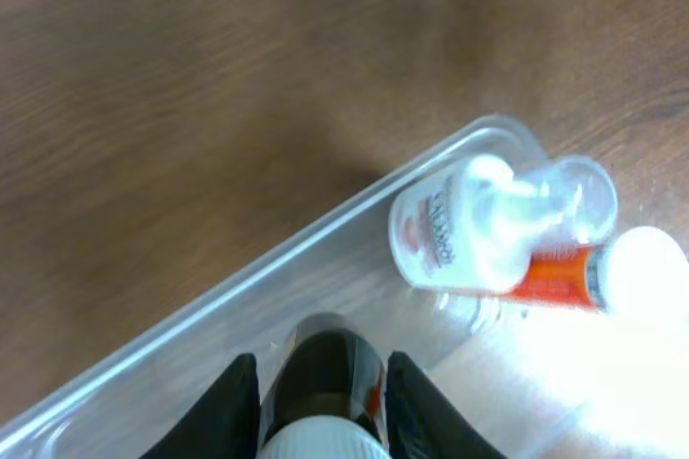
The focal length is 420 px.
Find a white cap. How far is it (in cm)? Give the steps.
Pixel: (645, 277)
Edge pixels: (645, 226), (645, 322)
Size in the image = 322 - 226 = 96 px
Physical size ≈ 3.4 cm
Depth = focal length × physical size / size in the image = 420 × 3.4 / 96 = 14.9 cm
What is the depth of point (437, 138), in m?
0.291
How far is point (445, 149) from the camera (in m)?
0.291
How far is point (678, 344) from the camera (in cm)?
30.3
